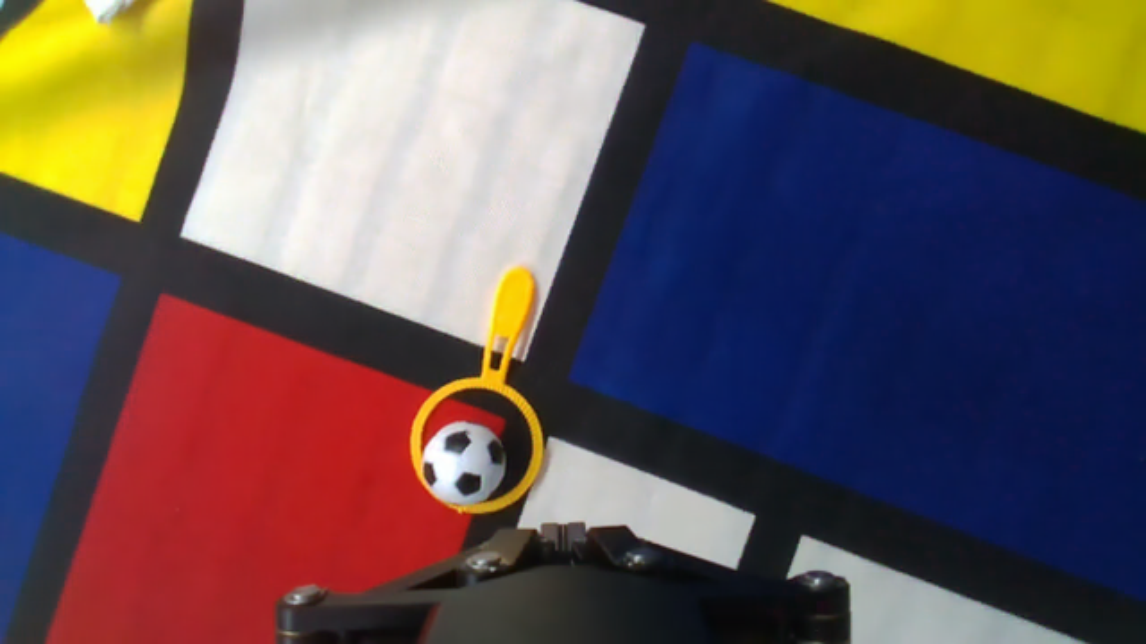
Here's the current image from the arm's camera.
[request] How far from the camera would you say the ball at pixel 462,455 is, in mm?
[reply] 332 mm
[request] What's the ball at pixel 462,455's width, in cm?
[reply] 3.3 cm
